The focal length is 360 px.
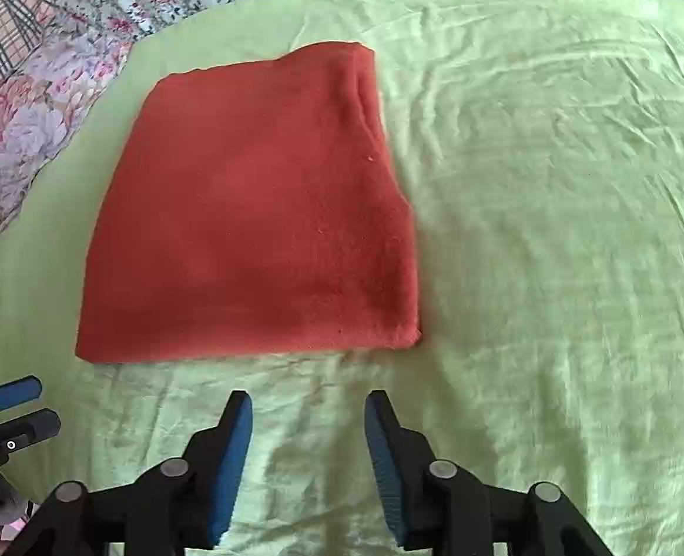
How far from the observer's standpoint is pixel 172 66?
0.422 meters

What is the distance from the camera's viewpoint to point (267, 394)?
183 mm

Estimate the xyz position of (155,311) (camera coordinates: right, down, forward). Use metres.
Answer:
(-0.111, 0.019, 0.195)

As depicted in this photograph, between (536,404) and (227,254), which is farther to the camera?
(227,254)

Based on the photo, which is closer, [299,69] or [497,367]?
[497,367]

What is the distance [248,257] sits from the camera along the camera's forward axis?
19.3 centimetres

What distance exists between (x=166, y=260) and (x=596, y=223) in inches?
10.03

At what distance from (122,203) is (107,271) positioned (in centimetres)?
5.7

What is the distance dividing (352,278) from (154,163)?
0.188m

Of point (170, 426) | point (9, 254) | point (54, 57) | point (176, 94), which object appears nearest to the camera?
point (170, 426)

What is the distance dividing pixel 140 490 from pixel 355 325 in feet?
0.385

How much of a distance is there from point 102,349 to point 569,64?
44.2 centimetres

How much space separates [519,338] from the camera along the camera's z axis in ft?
0.494

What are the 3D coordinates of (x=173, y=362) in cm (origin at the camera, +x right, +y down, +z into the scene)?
(-10.6, 5.3, 20.6)

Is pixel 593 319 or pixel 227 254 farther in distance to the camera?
pixel 227 254

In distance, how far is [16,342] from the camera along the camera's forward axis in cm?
27.5

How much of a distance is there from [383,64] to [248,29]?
8.59 inches

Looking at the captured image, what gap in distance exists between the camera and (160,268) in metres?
0.204

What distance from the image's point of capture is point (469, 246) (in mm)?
189

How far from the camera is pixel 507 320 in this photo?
0.517 feet

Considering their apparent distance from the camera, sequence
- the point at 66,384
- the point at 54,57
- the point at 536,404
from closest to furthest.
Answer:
1. the point at 536,404
2. the point at 66,384
3. the point at 54,57

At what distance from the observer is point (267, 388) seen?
18.5 centimetres

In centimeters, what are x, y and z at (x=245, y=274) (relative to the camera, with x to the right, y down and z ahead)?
(-5.2, -0.2, 19.0)
